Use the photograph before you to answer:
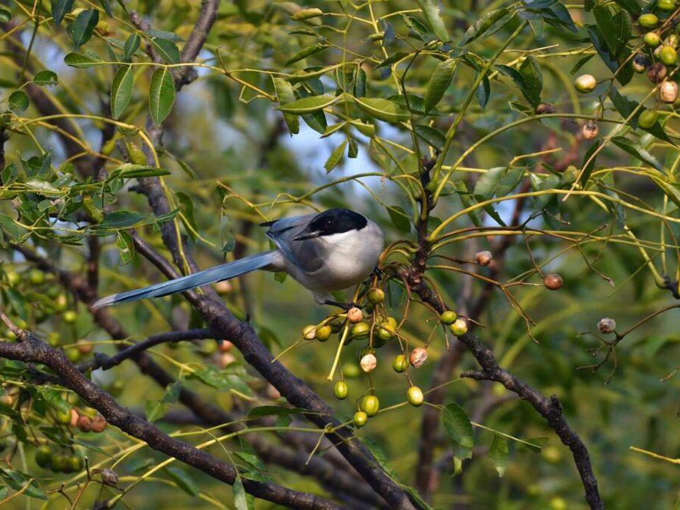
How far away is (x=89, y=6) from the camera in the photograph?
6584mm

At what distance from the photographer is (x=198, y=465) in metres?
4.91

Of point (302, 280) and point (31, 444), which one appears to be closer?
point (31, 444)

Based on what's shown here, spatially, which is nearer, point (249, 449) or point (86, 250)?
point (249, 449)

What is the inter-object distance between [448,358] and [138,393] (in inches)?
121

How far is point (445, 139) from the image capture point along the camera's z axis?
186 inches

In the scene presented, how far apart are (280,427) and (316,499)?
9.6 inches

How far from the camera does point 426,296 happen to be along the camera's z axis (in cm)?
487

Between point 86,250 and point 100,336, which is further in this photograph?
point 100,336

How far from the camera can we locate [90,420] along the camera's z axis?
627 cm

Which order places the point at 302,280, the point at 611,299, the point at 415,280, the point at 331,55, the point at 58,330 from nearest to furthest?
the point at 415,280, the point at 302,280, the point at 58,330, the point at 331,55, the point at 611,299

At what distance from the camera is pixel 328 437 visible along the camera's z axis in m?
5.51

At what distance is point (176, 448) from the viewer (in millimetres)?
4825

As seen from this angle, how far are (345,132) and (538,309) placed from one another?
8.02m

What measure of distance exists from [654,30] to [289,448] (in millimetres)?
6652

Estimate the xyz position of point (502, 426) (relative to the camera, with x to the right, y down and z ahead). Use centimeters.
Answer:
(90, 95, 955)

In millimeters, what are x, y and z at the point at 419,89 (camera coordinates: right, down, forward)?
(368, -769, 8018)

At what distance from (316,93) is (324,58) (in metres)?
5.65

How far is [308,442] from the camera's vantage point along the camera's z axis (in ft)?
31.5

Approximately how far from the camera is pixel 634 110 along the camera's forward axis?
4.36 meters

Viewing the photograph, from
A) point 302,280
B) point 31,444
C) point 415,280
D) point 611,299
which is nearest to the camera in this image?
point 415,280

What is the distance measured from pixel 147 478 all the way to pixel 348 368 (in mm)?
4017

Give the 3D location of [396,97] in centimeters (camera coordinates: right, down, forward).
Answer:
(16, -44, 487)
